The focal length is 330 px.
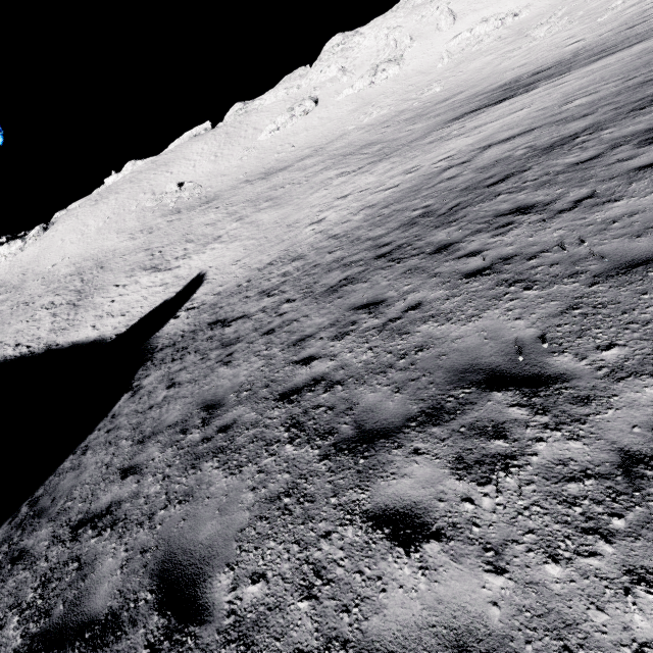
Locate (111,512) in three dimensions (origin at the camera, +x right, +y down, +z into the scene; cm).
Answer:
(-358, 310, 544)

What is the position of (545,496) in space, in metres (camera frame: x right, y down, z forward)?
(1.70, 1.32, 2.53)

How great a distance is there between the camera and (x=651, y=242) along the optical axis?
14.6 feet

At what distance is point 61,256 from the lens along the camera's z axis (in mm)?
54125

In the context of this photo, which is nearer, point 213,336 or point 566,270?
point 566,270

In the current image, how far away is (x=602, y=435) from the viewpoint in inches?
106

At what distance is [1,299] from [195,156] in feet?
130

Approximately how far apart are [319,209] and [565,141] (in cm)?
1634

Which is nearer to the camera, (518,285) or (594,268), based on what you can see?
(594,268)

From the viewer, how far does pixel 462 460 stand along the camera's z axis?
309cm

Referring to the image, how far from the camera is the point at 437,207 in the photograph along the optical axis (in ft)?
36.6

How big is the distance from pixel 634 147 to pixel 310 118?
60.7 m

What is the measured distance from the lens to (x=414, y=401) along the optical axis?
4082 millimetres

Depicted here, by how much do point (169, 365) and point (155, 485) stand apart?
8.37 m

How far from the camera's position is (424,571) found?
2.49 m

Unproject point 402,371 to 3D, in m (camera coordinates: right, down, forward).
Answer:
(1.11, 0.66, 4.76)

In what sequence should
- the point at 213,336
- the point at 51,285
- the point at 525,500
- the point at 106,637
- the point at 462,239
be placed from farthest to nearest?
the point at 51,285 → the point at 213,336 → the point at 462,239 → the point at 106,637 → the point at 525,500

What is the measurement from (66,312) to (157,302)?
43.0 ft

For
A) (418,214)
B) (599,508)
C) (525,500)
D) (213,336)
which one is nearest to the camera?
(599,508)

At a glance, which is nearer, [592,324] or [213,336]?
[592,324]

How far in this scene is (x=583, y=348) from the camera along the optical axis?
3.49m

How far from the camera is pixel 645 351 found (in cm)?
313

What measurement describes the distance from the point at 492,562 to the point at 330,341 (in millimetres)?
4920
